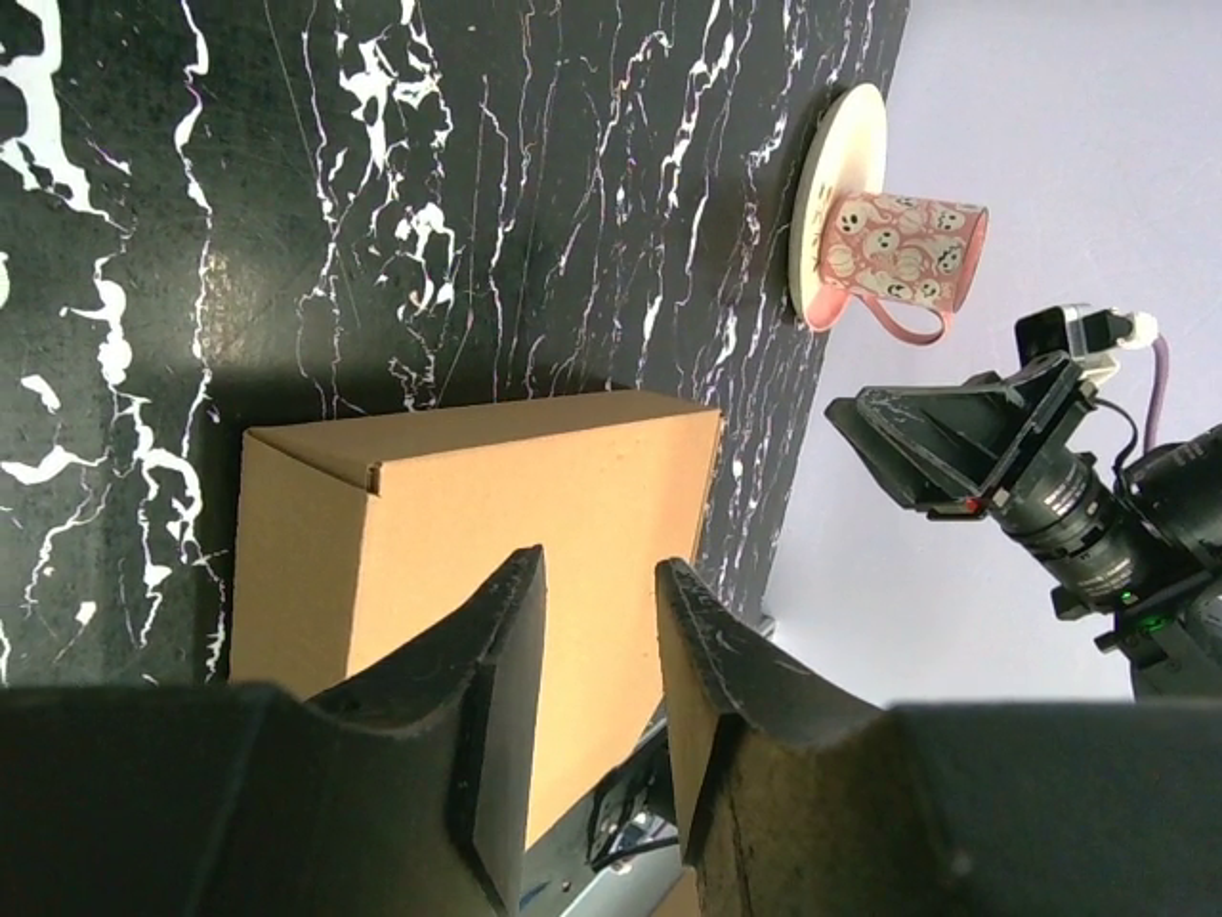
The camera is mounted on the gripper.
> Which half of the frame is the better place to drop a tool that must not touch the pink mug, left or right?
left
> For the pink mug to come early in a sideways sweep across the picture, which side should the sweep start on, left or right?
right
